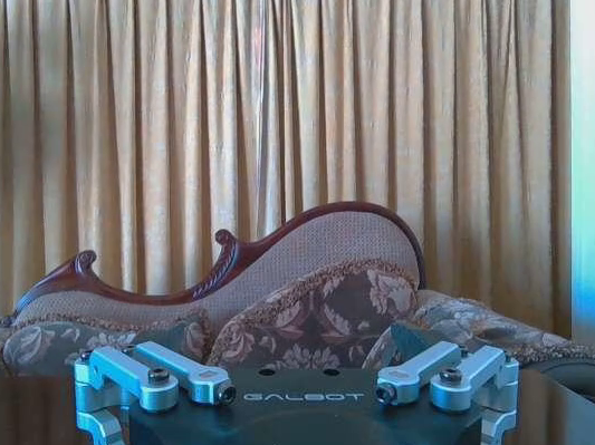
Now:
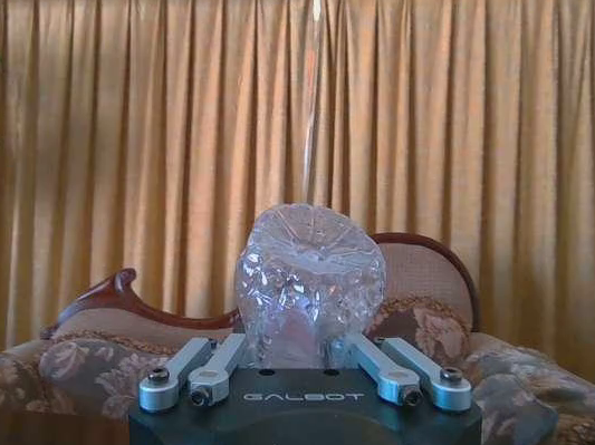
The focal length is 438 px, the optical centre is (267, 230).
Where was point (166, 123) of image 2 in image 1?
[115, 102]
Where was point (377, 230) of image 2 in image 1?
[329, 199]
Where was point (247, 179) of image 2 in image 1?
[200, 156]
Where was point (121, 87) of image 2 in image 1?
[63, 66]
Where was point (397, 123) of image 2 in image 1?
[344, 97]
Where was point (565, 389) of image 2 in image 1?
[499, 328]
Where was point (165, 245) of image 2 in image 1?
[121, 227]
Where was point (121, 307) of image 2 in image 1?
[82, 289]
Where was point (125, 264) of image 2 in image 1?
[81, 247]
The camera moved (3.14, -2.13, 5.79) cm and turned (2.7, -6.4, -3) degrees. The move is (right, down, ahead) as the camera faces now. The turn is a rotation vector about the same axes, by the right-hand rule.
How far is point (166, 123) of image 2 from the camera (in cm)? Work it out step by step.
Same point in image 1: (115, 102)
Lens distortion: small
With the camera's turn undone = (115, 102) rotated by (-2.7, 6.4, 3) degrees = (175, 121)
Shift in x = 175 - 166 = 9 px, too small to triangulate
Estimated depth: about 231.3 cm
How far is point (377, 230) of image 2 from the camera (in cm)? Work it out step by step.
Same point in image 1: (329, 199)
Lens distortion: small
With the camera's turn undone = (329, 199) rotated by (-2.7, 6.4, 3) degrees = (381, 224)
Shift in y = 224 - 230 = -6 px, too small to triangulate
Estimated depth: about 223.5 cm
